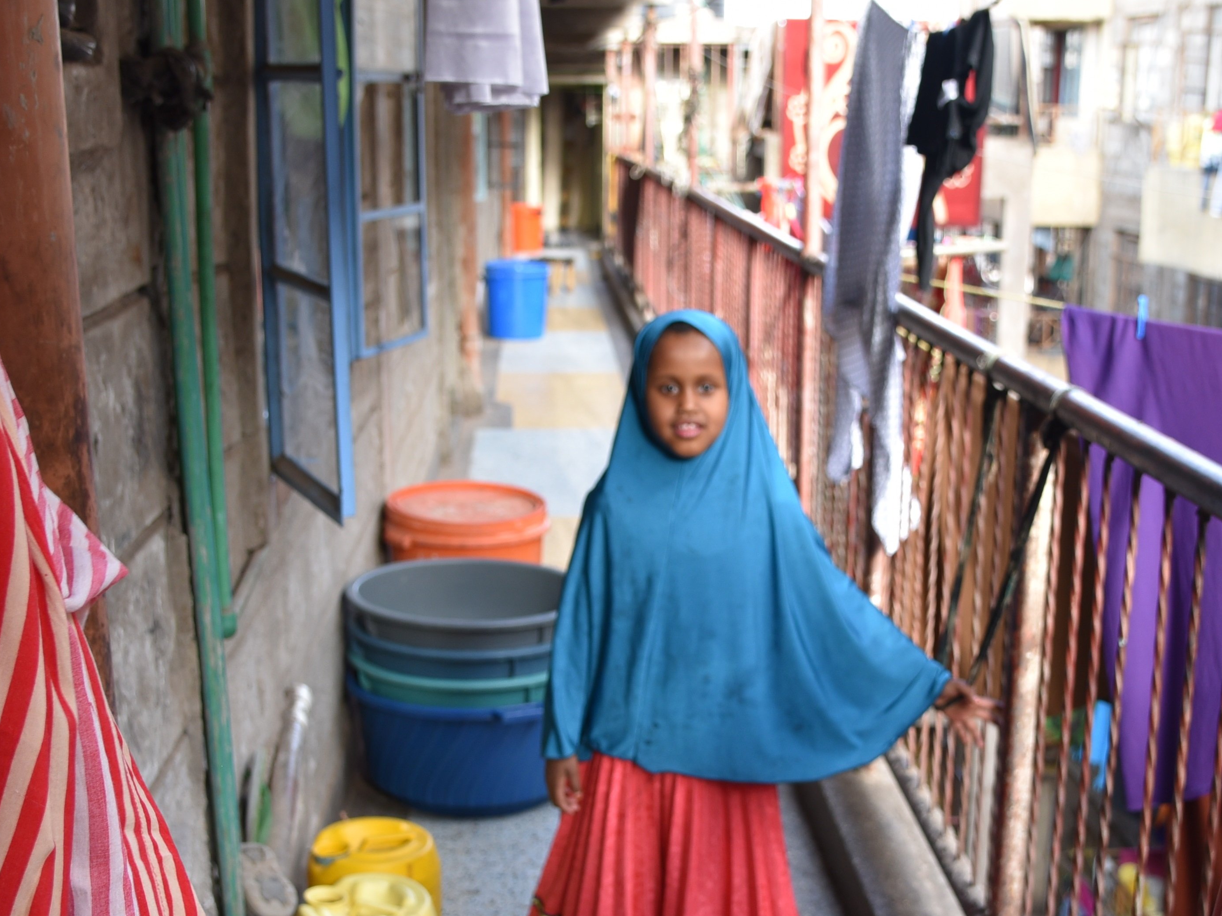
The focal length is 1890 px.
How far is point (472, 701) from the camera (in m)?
3.959
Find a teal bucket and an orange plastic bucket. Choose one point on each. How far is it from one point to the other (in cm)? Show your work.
Teal bucket: at (444, 687), depth ≈ 395.9 cm
Orange plastic bucket: at (465, 521), depth ≈ 461.1 cm
Gap in the image plane ≈ 39.3 cm
Depth gap = 461.1 − 395.9 = 65.2 cm
Total distance = √(gap in the image plane² + depth gap²) = √(39.3² + 65.2²) = 76.1 cm
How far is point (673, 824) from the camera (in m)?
3.053
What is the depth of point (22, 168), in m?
1.710
